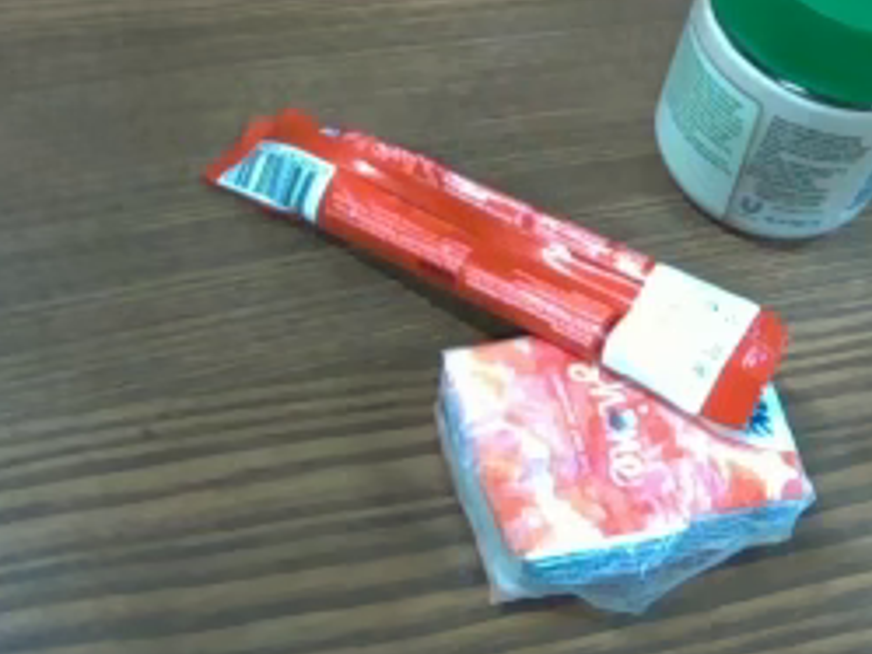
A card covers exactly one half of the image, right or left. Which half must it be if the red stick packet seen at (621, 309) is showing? left
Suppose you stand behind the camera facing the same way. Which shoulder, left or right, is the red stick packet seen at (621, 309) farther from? left
